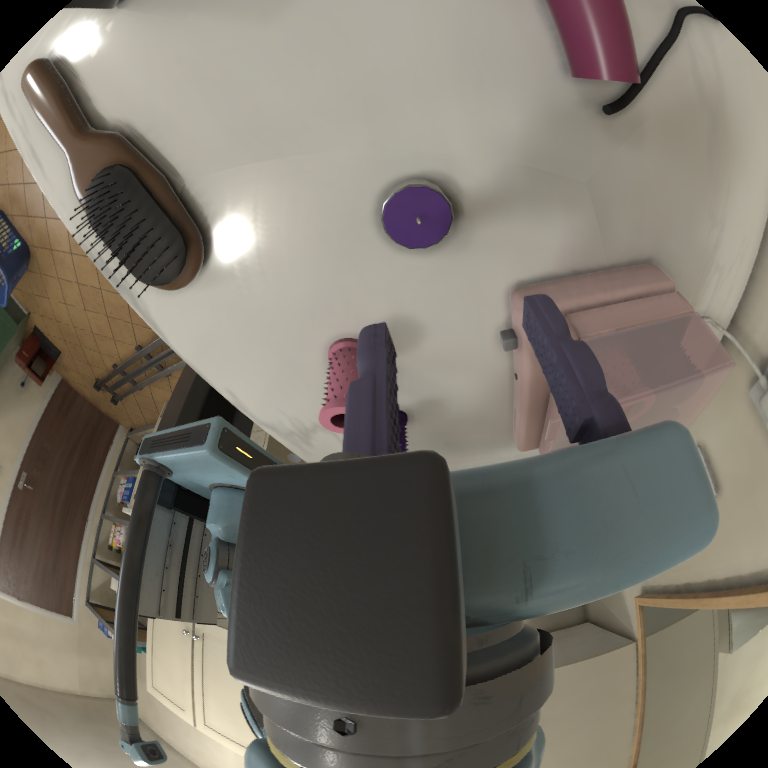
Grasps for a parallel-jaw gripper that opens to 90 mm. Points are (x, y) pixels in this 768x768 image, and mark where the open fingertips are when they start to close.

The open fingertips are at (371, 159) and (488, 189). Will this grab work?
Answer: No

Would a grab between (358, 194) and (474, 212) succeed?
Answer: Yes

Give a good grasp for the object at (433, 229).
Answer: [[363, 229], [467, 198]]

